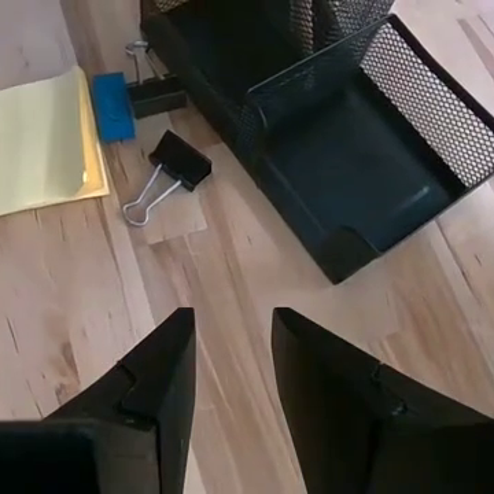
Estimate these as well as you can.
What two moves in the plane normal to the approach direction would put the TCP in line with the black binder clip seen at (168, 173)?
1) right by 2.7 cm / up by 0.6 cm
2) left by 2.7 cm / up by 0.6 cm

2)

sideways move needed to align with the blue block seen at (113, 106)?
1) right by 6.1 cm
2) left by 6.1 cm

2)

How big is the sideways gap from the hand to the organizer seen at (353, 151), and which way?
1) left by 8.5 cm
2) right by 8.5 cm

2)

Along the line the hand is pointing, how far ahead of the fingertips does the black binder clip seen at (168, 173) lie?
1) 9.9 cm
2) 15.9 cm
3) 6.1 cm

2)

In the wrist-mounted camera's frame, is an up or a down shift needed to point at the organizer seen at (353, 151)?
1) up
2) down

1)

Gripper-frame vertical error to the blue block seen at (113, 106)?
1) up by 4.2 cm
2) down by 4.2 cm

1)

